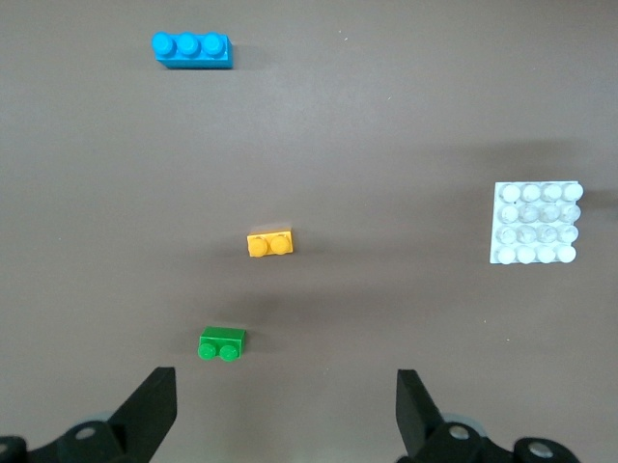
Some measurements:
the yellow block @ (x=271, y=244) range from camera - 529 mm
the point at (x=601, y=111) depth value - 554 mm
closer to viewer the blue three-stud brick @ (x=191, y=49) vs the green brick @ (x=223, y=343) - The blue three-stud brick
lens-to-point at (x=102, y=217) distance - 557 mm
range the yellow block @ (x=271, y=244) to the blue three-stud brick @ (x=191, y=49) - 274 mm
